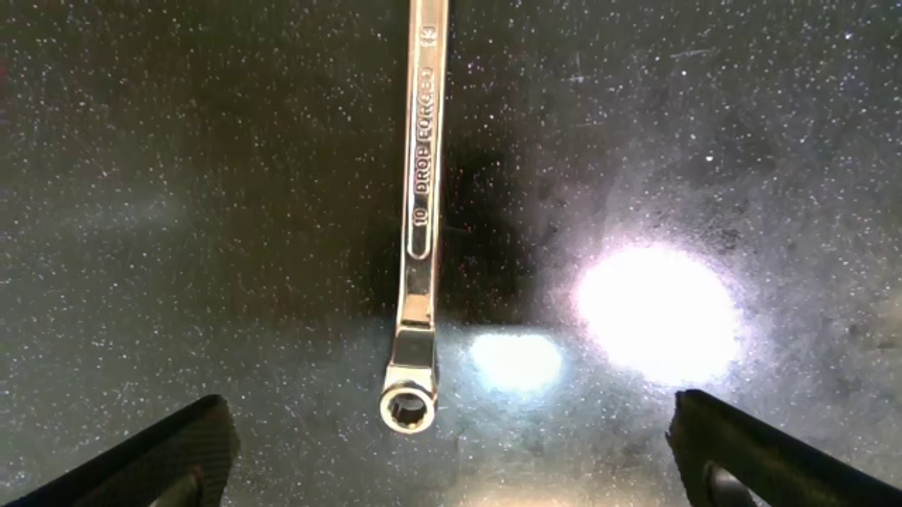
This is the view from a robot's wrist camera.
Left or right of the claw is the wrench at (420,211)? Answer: Left
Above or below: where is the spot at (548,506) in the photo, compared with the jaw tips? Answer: Below
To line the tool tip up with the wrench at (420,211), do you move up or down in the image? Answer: Up
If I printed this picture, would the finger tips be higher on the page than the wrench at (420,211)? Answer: No
